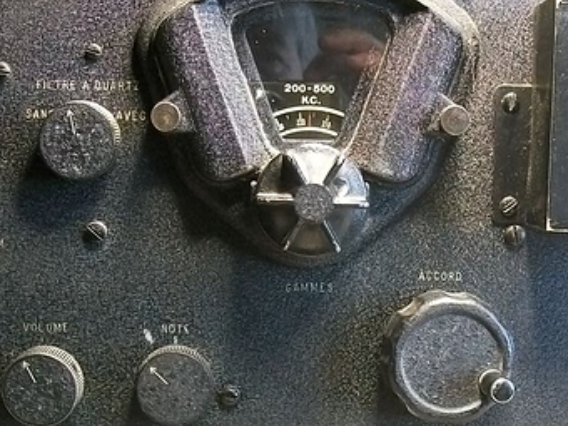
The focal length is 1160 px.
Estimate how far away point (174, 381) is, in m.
0.484
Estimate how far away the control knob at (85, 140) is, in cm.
47.8
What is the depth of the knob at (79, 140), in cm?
47.8
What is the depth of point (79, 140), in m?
0.471
